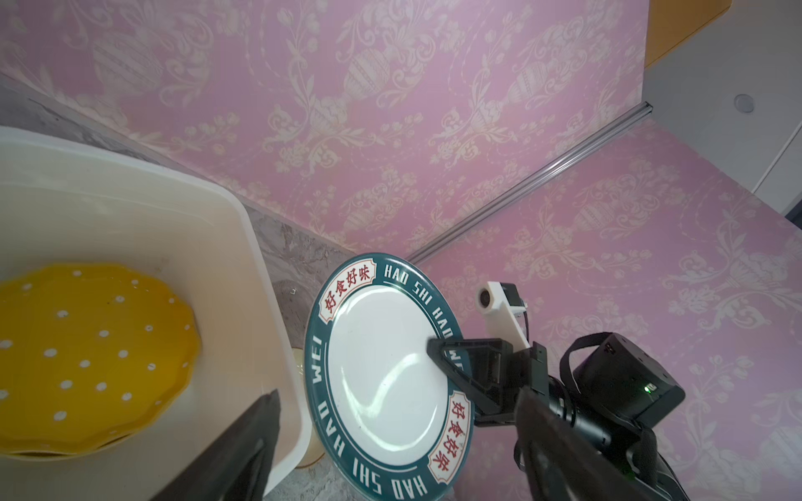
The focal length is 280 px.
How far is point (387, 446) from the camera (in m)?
0.213
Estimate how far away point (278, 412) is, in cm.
9.9
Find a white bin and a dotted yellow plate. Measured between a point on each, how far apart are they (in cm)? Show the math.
White bin: at (90, 204), depth ~ 29.0 cm
Dotted yellow plate: at (101, 341), depth ~ 31.6 cm
Offset across the image ~ 14.2 cm
Depth offset = 31.6 - 29.0 = 2.6 cm
Distance = sqrt(offset across the image**2 + depth offset**2) = sqrt(14.2**2 + 2.6**2) = 14.4 cm
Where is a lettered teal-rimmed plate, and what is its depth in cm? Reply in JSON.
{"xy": [391, 413], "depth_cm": 22.8}
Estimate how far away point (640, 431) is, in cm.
27.0
